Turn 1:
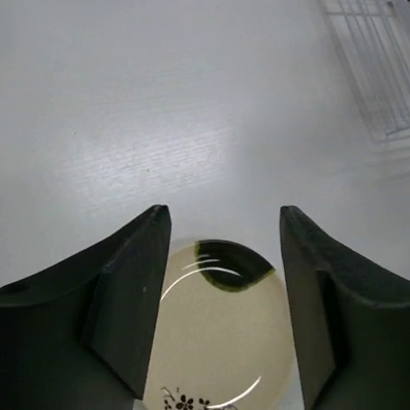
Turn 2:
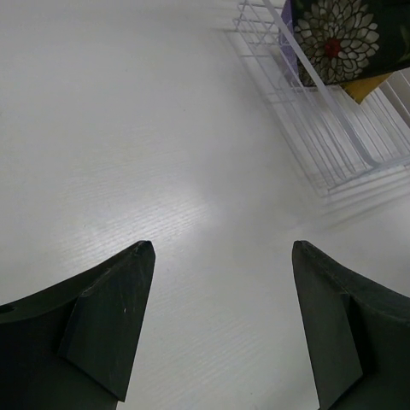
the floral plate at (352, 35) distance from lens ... 45.1 centimeters
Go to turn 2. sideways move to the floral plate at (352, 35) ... right: 16.7 centimeters
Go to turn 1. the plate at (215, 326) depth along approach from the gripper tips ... 2.9 centimeters
